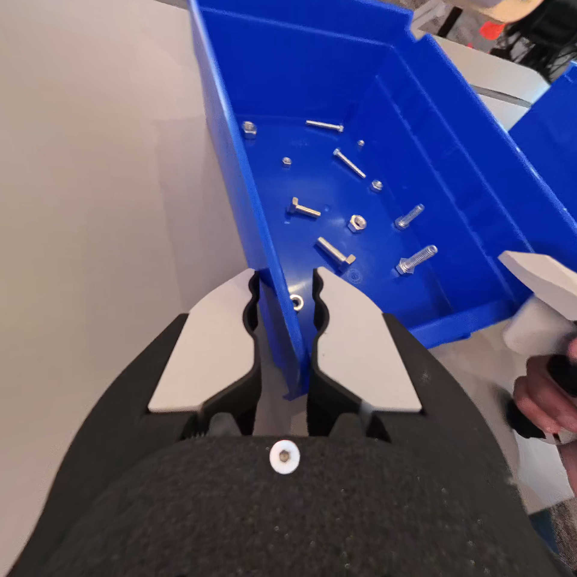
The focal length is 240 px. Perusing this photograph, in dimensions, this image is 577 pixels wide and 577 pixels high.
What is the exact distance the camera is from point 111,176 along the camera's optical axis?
199 mm

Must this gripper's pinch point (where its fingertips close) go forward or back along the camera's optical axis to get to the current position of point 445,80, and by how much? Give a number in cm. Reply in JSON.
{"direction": "forward", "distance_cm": 7.0}

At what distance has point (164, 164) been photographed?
0.217 meters

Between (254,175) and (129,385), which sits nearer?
(129,385)

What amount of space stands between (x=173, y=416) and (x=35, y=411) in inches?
5.51

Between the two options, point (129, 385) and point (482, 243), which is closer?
point (129, 385)

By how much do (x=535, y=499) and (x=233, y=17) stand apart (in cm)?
45.0

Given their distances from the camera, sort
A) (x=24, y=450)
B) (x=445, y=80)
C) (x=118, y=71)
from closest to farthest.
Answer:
(x=24, y=450) → (x=445, y=80) → (x=118, y=71)

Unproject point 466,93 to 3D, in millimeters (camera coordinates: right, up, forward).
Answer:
(149, 163, 202)

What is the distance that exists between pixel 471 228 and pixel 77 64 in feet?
1.307

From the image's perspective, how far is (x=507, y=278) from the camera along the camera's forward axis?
19.5cm

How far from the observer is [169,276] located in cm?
18.2

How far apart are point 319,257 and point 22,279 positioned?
0.692 feet

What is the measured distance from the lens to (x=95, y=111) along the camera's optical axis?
21.9cm

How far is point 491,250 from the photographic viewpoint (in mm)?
202

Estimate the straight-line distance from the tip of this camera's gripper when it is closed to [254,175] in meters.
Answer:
0.140

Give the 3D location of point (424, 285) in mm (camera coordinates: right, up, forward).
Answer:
(135, 3, 241)

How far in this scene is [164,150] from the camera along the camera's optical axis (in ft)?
0.731

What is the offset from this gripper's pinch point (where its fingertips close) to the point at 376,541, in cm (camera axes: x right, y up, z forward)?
(1.5, -5.0, -10.4)

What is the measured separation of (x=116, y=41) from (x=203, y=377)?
0.381 metres

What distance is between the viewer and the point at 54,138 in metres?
0.198

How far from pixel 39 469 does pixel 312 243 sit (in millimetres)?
228

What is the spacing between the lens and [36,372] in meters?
0.141

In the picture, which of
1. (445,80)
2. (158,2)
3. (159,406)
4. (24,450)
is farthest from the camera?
(158,2)

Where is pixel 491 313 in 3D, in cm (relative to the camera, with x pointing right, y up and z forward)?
(15.4, -1.9, 18.3)

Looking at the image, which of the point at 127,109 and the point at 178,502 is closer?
the point at 178,502

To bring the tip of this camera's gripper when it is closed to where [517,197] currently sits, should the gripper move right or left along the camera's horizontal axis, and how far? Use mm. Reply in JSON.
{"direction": "right", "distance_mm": 175}
